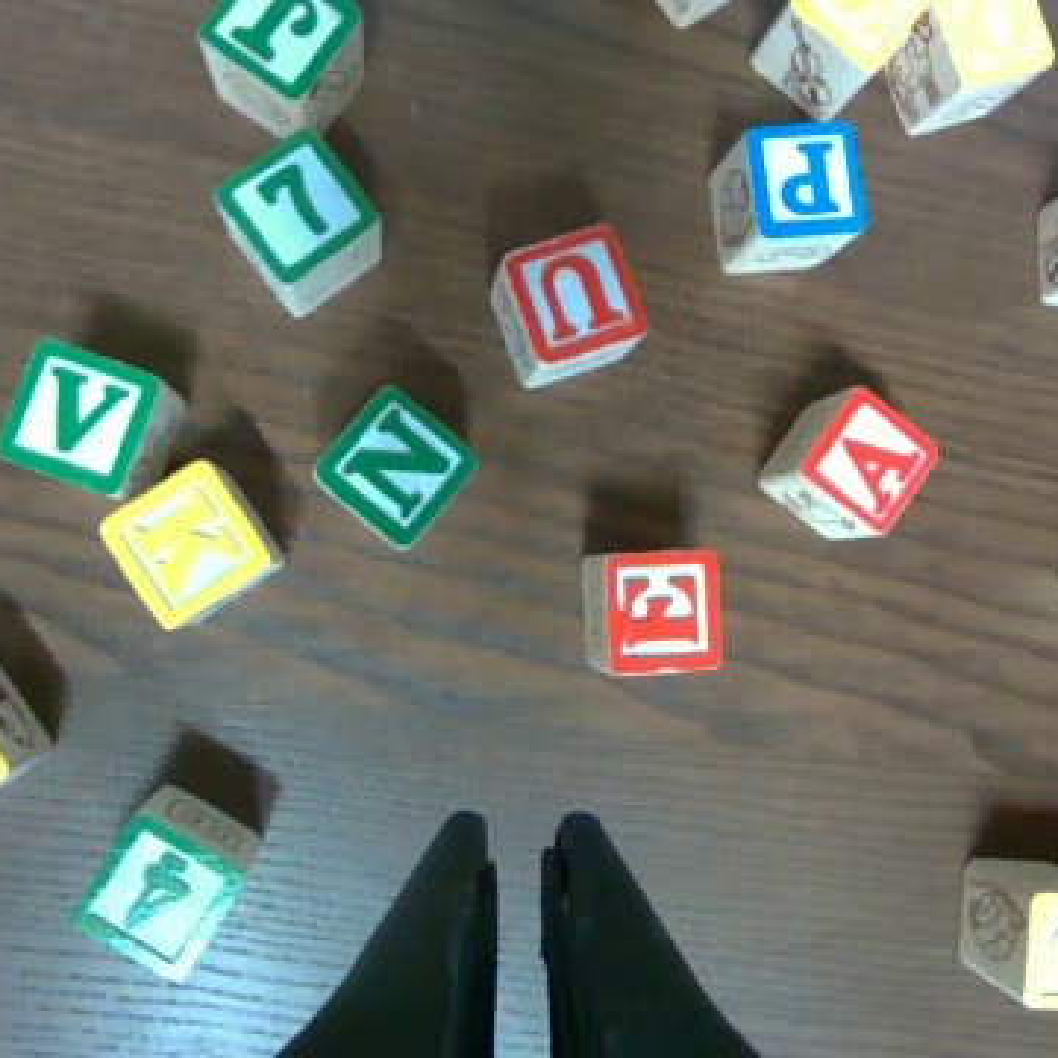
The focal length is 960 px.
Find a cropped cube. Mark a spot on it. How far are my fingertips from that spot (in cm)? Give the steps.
Where the fingertips would meet: at (503, 868), depth: about 9.5 cm
Cropped cube: at (168, 883), depth: about 21.9 cm
Forward = object depth - fingertip depth = 21.9 - 9.5 = 12.4 cm
Right of the fingertips: about -7.8 cm
Down from the fingertips: about 4.8 cm
Straight-line distance = sqrt(forward^2 + right^2 + down^2) = sqrt(12.4^2 + (-7.8)^2 + 4.8^2) = 15.4 cm
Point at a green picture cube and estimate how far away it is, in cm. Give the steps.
Position in the image: (398, 465)
Opposite edges: (347, 426), (444, 508)
Apparent size = sqrt((444 - 347)^2 + (508 - 426)^2) = 127 px
Physical size: about 3.0 cm
Depth = focal length * physical size / apparent size = 960 * 3.0 / 127 = 22.7 cm
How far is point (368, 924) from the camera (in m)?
0.255
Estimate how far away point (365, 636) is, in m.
0.258
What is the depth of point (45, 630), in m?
0.247
